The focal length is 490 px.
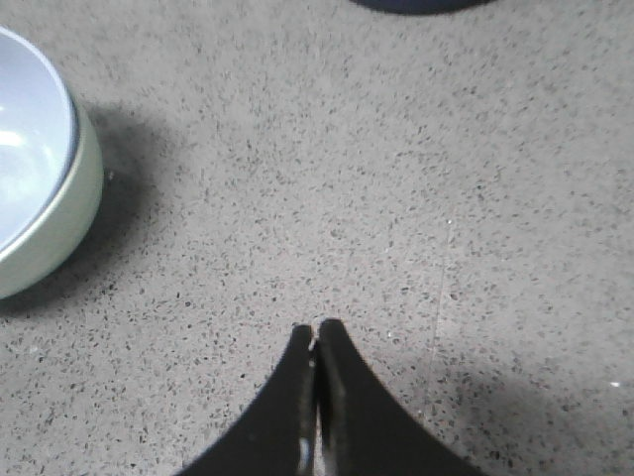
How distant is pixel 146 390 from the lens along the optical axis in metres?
0.22

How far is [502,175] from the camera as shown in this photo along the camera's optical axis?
245 mm

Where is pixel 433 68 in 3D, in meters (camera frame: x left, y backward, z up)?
(-0.069, -0.284, 0.091)

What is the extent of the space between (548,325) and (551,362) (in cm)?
1.5

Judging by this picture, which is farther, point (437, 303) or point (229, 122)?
point (229, 122)

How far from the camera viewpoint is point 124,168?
28.4 cm

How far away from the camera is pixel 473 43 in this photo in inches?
11.35

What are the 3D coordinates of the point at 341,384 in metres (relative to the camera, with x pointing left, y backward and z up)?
(-0.005, -0.084, -0.027)

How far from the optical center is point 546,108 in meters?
0.26

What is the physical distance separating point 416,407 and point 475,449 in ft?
0.09

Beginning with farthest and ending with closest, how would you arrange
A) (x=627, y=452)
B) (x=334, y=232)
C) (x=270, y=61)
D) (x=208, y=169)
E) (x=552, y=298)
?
(x=270, y=61) → (x=208, y=169) → (x=334, y=232) → (x=552, y=298) → (x=627, y=452)

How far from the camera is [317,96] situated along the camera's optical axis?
288mm

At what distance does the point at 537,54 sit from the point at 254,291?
0.20m

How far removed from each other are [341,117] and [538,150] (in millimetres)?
105

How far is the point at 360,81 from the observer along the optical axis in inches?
11.35

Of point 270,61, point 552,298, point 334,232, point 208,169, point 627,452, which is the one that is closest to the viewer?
point 627,452

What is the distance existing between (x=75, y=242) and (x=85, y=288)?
2.7 centimetres

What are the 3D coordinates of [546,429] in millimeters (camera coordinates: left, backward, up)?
(-90, -190, -79)

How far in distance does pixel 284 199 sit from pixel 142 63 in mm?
150

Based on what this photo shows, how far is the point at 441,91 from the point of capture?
276mm

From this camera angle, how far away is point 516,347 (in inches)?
8.11

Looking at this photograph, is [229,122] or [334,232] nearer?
[334,232]

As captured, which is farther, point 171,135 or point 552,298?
point 171,135
